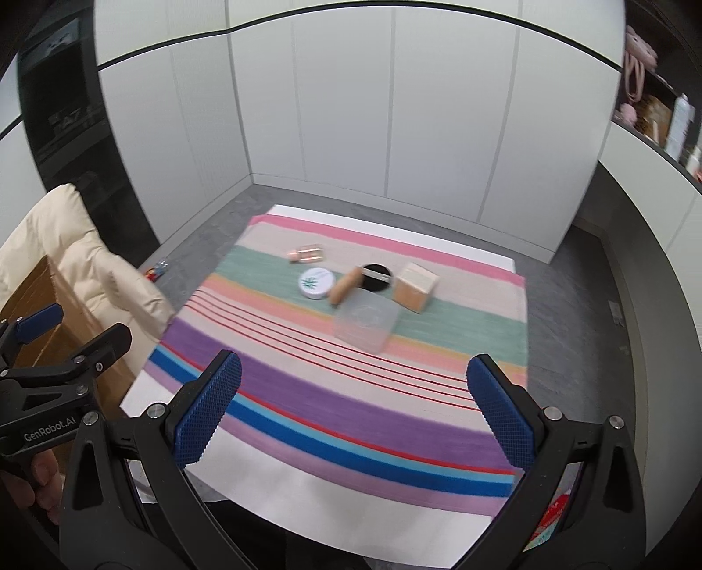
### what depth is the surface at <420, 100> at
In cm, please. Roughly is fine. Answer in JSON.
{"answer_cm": 87}

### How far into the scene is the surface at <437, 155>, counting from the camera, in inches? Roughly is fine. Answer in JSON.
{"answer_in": 40}

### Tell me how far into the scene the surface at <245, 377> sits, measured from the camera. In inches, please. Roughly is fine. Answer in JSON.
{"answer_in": 13}

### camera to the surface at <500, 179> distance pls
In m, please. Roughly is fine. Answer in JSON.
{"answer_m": 0.95}

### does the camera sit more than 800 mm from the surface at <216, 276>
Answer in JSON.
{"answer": false}

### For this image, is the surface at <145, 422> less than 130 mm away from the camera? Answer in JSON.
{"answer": true}

